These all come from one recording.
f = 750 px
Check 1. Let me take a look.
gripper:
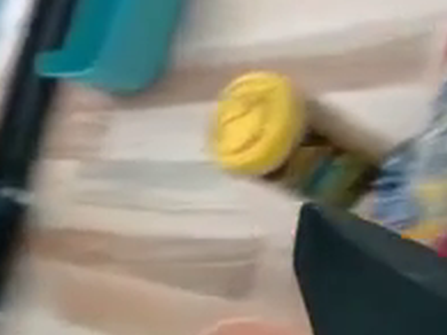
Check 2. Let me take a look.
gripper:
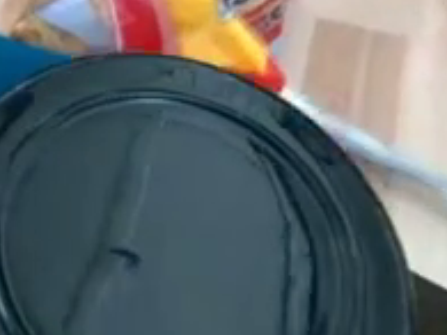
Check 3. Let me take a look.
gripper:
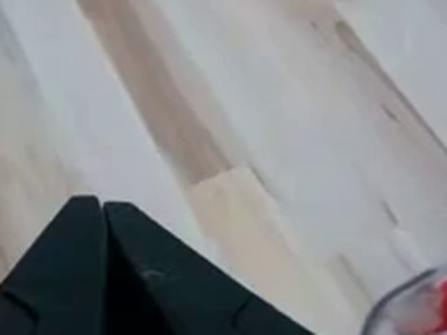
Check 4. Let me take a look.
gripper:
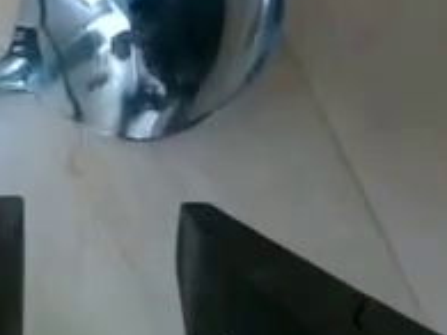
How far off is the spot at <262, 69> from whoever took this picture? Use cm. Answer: 12.3 cm.
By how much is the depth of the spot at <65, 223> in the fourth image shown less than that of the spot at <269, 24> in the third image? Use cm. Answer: 30.0 cm.
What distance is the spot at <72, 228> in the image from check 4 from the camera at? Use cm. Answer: 15.0 cm.
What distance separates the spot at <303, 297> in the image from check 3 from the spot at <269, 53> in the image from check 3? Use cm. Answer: 14.0 cm.
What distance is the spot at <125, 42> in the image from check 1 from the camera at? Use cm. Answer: 55.8 cm.
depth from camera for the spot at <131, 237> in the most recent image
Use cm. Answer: 14.4 cm.
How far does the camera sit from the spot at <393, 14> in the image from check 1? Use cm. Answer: 45.9 cm.
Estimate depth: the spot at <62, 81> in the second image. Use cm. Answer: 7.2 cm.
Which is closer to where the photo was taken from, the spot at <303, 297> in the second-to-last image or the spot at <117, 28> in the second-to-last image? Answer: The spot at <303, 297> in the second-to-last image.
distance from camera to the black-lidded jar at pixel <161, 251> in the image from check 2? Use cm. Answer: 6.5 cm.
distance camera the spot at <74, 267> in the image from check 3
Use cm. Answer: 7.9 cm.
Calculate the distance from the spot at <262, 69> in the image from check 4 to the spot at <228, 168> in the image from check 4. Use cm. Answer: 1.9 cm.
